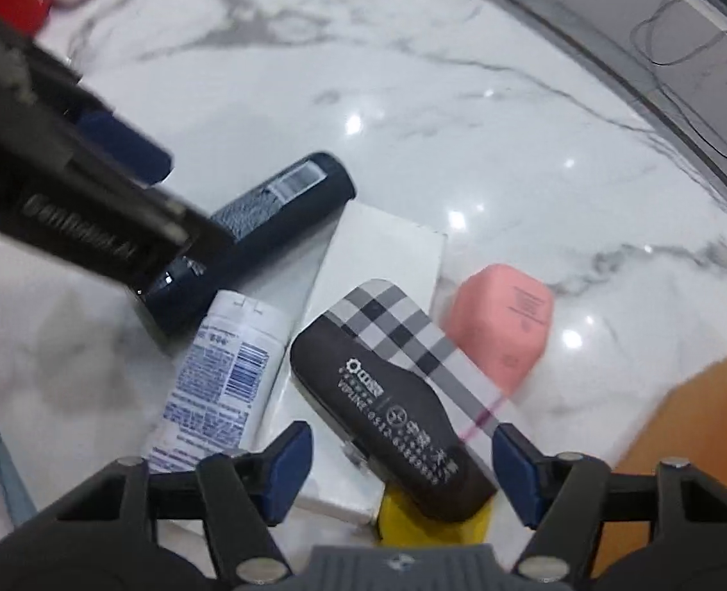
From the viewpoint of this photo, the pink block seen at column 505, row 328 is 0.221 metres away.
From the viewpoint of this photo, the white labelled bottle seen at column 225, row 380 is 0.209 metres away.
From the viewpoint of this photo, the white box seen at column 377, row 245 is 0.247 metres away.
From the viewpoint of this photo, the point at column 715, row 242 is 0.342 metres away.
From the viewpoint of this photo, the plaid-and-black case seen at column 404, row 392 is 0.191 metres away.
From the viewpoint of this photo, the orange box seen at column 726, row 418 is 0.164 metres away.
